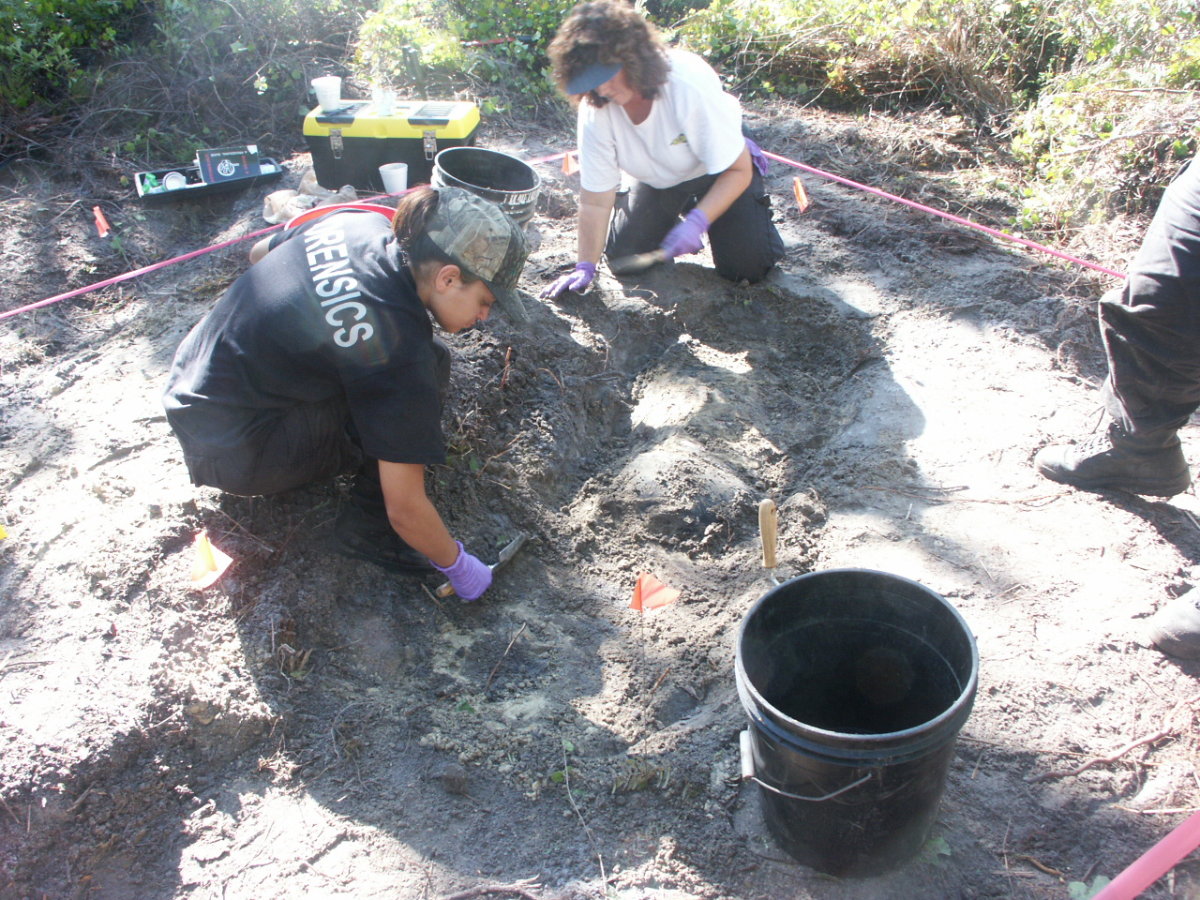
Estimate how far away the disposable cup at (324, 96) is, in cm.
339.7
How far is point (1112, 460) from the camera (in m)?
2.002
